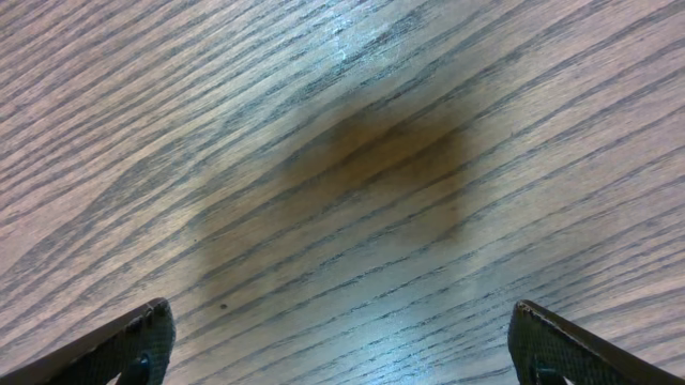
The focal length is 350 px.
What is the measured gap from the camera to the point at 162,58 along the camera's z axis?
0.118 meters

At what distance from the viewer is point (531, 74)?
0.111 m

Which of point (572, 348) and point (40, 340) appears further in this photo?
point (40, 340)

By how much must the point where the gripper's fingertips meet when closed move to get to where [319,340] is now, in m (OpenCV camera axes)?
(-0.008, 0.024, 0.042)

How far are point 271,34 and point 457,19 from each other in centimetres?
6.0

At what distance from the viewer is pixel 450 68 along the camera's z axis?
11.2cm

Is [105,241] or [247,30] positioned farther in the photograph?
[105,241]

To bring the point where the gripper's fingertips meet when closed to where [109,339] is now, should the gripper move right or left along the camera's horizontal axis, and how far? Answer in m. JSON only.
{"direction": "left", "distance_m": 0.046}

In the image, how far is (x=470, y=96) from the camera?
0.372 ft

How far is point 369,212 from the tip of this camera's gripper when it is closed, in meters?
0.042

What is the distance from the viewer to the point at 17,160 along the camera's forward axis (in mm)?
130

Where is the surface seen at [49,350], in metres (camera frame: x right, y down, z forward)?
(-0.124, 0.069, 0.148)

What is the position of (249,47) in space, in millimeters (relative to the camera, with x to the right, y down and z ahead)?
(-30, -48, 115)

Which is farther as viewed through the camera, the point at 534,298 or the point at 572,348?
the point at 534,298

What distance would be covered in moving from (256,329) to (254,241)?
38 millimetres

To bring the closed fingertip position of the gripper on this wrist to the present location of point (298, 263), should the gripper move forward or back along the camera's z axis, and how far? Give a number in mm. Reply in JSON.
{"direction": "forward", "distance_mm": 36}

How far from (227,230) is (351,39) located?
0.081 meters

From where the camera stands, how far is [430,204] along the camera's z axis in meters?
0.122

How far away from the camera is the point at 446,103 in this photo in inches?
4.51

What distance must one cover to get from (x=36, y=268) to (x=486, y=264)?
177 millimetres

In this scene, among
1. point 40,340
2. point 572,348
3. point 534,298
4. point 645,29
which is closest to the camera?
point 572,348

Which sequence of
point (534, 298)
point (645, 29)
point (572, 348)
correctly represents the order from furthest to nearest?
point (534, 298) > point (645, 29) > point (572, 348)

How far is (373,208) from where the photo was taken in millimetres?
124

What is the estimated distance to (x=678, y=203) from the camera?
0.379 ft

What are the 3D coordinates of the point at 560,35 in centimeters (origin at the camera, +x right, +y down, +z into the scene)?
(6.9, -4.9, 10.8)

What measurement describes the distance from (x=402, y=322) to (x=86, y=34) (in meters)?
0.153

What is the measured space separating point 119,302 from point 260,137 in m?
0.091
